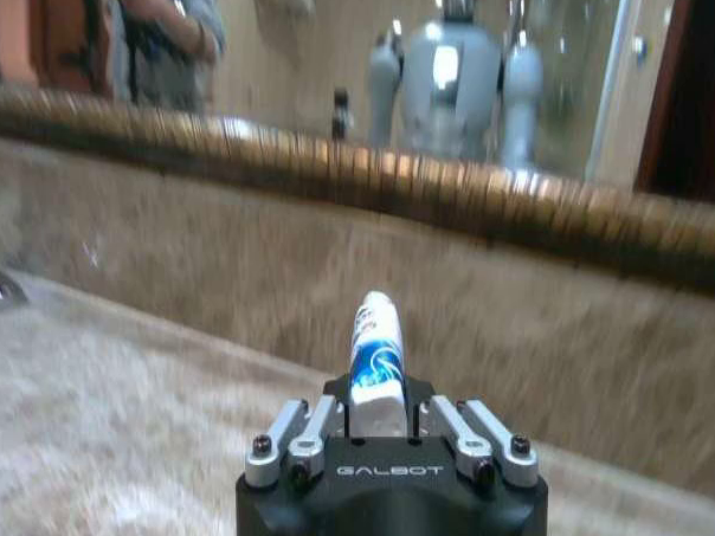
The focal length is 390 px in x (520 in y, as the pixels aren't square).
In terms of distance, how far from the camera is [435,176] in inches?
13.11

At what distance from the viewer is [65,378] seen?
325 millimetres

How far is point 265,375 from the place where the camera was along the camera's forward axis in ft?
1.25

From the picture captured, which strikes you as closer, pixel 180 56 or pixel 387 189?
pixel 387 189

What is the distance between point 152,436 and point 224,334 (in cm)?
14.1

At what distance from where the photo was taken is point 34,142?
0.47m

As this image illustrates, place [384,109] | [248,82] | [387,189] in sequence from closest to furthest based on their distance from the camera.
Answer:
[387,189] < [384,109] < [248,82]

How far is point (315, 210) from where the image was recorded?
0.38 metres

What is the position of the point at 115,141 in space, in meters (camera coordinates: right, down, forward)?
(-0.271, -0.107, 0.428)

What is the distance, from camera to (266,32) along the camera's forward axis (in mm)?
1949

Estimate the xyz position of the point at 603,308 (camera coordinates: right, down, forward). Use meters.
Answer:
(0.205, 0.025, 0.319)

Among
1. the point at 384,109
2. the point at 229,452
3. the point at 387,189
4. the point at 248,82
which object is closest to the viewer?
the point at 229,452

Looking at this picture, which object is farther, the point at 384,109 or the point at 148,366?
the point at 384,109

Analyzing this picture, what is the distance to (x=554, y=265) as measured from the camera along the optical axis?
32.6 cm

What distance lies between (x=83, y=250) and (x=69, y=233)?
0.083 ft

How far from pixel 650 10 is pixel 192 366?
5.433ft

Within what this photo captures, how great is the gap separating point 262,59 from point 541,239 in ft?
6.31

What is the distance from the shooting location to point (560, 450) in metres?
0.34

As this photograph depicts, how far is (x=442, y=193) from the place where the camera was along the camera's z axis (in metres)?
0.34

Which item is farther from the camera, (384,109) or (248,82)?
(248,82)

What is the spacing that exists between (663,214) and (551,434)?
0.530 feet

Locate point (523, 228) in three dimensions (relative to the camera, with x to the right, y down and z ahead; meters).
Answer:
(0.141, -0.025, 0.324)

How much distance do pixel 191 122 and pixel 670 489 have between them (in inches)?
19.95
